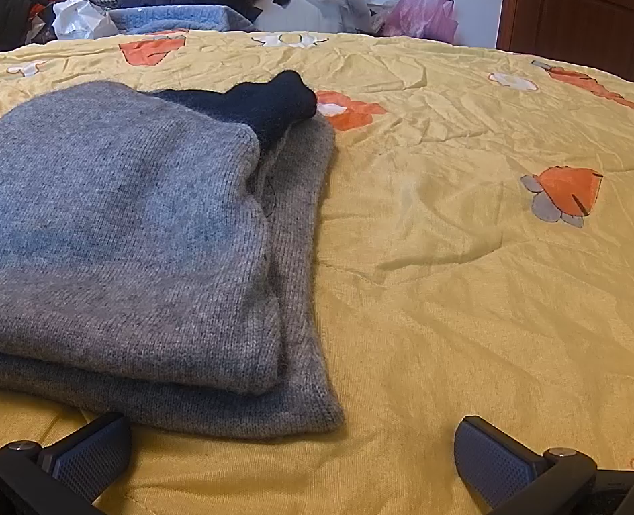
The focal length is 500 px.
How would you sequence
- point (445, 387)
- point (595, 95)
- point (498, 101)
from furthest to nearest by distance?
point (595, 95) → point (498, 101) → point (445, 387)

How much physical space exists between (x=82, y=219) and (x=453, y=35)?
7.221ft

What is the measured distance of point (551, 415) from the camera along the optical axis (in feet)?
0.547

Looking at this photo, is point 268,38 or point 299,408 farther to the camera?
point 268,38

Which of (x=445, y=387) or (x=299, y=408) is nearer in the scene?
(x=299, y=408)

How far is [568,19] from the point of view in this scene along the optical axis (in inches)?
78.58

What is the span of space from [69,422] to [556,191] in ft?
1.026

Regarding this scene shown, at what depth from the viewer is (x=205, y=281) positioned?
0.172 meters

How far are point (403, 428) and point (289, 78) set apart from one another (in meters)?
0.251

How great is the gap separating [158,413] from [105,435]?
37 millimetres

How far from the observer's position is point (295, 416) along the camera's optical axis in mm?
152

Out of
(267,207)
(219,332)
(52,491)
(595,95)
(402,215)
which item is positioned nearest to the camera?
(52,491)

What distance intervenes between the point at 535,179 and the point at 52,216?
0.297 meters

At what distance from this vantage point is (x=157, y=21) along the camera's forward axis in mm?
852

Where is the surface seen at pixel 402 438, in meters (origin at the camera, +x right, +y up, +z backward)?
(0.029, -0.060, -0.158)

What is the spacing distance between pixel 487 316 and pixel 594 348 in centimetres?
5.2

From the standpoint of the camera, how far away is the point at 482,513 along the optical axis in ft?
0.455

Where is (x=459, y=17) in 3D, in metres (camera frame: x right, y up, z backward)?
(0.685, 1.170, -2.151)

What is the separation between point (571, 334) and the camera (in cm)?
20.3

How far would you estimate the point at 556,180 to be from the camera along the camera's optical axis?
0.320 metres

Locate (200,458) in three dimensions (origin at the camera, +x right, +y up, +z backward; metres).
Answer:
(-0.036, -0.063, -0.145)

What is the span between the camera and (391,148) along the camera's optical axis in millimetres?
345

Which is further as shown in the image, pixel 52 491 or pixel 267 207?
pixel 267 207
